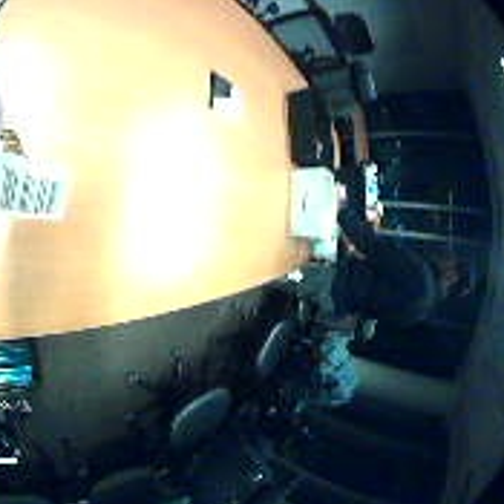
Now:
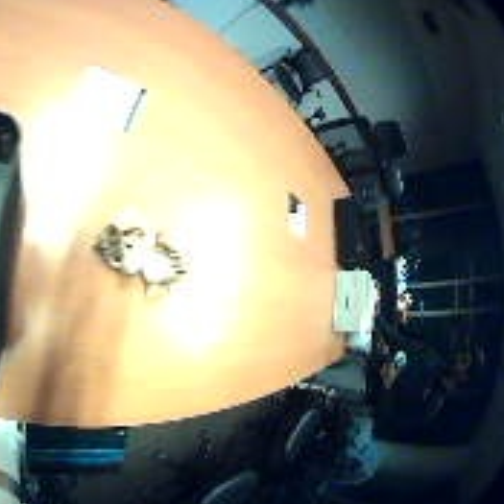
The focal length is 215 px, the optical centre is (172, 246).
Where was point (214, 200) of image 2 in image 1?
[89, 75]
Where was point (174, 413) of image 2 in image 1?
[68, 323]
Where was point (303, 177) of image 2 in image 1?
[237, 59]
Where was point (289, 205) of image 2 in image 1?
[214, 86]
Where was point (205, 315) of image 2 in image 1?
[85, 205]
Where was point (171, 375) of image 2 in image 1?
[51, 278]
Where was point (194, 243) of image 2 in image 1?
[59, 123]
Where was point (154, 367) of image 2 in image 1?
[27, 269]
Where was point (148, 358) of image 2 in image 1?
[17, 259]
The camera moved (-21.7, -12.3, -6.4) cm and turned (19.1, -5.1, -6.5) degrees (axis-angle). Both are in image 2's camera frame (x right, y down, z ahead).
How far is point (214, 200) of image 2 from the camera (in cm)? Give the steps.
Match in image 1: (89, 75)
Lens distortion: too large to triangulate
Depth by eye ≈ 55.5 cm
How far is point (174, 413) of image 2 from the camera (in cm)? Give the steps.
Match in image 1: (68, 323)
Lens distortion: too large to triangulate
Depth by eye ≈ 43.2 cm
